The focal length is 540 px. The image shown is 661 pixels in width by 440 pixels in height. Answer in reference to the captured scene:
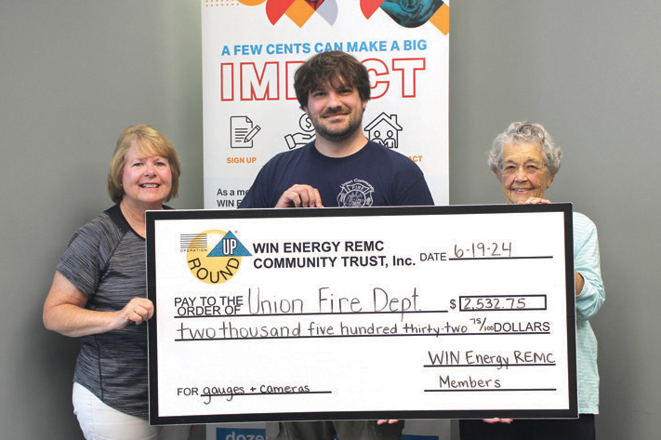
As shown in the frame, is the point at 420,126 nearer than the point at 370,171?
No

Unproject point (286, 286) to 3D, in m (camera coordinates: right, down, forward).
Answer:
(-0.14, 0.21, 1.70)

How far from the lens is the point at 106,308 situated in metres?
1.79

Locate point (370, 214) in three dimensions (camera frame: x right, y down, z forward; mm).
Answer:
(125, -18, 1693)

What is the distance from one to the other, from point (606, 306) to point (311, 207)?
68.3 inches

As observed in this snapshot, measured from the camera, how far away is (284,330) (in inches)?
66.7

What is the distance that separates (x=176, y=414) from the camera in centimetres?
167

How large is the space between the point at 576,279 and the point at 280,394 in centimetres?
100

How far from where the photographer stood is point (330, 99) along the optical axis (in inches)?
74.8

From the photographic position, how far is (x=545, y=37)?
273 cm

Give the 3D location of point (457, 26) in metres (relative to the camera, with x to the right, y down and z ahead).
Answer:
(0.67, -1.02, 2.85)

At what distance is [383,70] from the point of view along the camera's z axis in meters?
2.60

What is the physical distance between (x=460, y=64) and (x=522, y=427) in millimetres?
1826

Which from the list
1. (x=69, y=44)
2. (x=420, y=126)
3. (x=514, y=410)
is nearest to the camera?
(x=514, y=410)

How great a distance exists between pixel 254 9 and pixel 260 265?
152 cm

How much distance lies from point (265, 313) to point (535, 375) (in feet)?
2.82

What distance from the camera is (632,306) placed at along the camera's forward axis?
2582mm

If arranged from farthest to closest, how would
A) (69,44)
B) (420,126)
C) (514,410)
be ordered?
(420,126) → (69,44) → (514,410)

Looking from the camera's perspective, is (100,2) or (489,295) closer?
(489,295)

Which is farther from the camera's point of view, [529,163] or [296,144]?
[296,144]

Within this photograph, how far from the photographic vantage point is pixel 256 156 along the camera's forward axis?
2698 millimetres

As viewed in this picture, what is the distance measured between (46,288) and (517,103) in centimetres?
235

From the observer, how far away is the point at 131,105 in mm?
2623
